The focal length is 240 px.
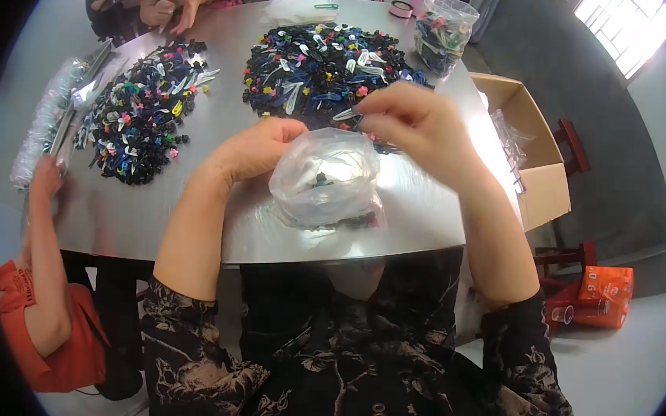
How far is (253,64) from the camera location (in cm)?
37.4

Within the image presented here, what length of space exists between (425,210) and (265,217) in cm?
25.0

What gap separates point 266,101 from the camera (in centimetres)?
35.4

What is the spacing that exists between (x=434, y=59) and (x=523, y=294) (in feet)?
1.493

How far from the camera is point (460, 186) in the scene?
20.0 cm

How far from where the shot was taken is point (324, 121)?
1.106 feet

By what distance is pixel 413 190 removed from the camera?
37.9 cm

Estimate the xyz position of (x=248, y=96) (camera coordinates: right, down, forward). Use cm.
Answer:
(-14.8, -19.1, 36.5)

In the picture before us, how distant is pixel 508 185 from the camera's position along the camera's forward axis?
0.350m

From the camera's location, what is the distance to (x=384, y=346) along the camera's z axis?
1.052 ft

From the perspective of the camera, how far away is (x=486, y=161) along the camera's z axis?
35.7cm

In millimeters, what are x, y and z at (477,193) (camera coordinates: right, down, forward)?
(136, -13, 199)

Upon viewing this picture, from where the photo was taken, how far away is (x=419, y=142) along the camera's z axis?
183 mm

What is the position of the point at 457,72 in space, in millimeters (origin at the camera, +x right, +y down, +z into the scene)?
(266, -297, 412)
